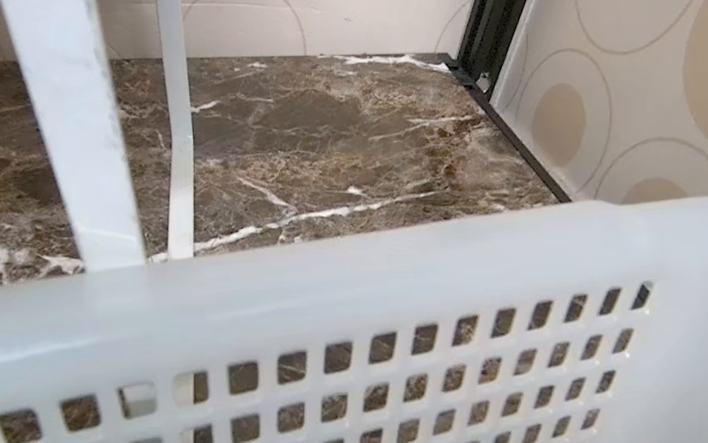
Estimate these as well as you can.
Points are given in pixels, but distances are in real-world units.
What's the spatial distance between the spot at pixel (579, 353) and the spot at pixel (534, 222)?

1.6 inches

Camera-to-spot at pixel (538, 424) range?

6.2 inches

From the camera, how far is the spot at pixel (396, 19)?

18.9 inches

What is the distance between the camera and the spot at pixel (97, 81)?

3.2 inches

